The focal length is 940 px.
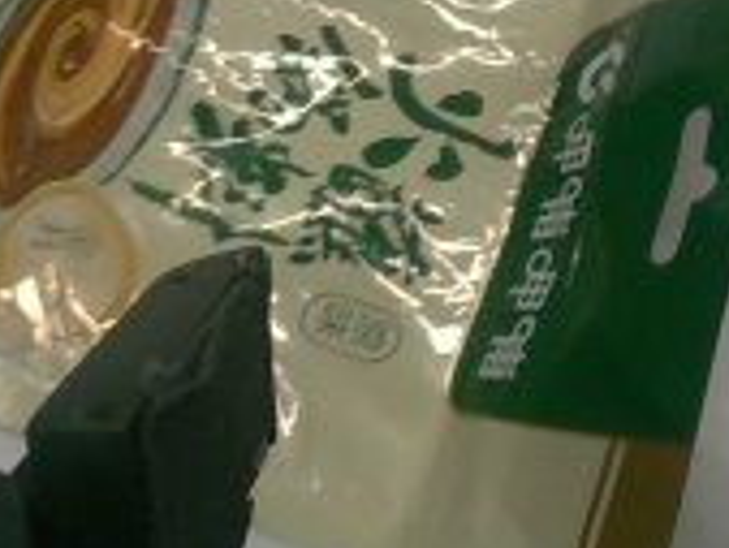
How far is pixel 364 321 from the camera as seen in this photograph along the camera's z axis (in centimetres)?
15.7

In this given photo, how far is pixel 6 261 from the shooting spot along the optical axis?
17.2 centimetres

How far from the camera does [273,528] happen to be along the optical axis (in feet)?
0.497

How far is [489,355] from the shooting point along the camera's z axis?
0.482 feet

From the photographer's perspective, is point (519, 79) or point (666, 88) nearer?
point (666, 88)

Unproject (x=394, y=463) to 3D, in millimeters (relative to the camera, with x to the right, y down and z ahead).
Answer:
(5, 30, 149)

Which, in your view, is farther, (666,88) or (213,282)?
(666,88)

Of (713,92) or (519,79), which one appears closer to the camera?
(713,92)

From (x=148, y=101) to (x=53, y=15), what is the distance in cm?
2.9

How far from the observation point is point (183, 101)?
173mm

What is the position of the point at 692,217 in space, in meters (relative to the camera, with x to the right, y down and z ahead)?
(0.045, -0.008, 0.123)

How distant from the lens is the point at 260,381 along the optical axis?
9.5cm

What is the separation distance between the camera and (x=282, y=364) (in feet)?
0.518

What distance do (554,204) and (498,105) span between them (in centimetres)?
2.6

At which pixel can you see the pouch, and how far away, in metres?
(347, 148), 0.168 metres

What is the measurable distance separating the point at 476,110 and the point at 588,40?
24 millimetres

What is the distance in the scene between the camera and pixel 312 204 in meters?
0.165

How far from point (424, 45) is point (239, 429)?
105 millimetres
